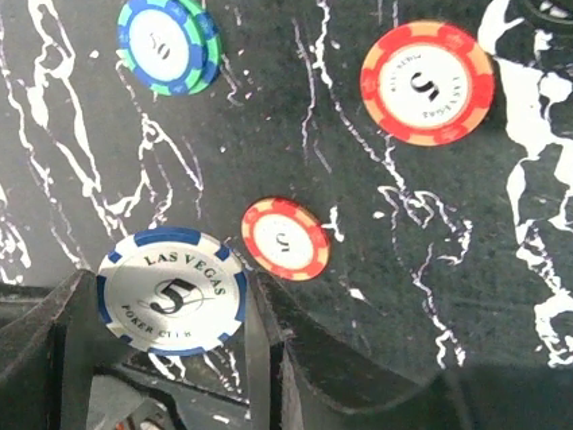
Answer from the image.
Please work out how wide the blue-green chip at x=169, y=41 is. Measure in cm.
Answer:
I'd say 4.1 cm.
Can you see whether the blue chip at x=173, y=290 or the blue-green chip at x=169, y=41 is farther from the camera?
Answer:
The blue-green chip sits farther back.
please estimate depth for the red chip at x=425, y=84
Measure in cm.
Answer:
The camera is 17.9 cm from the red chip at x=425, y=84.
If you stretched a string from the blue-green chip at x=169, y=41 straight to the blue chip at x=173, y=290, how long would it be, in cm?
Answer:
I get 11.0 cm.
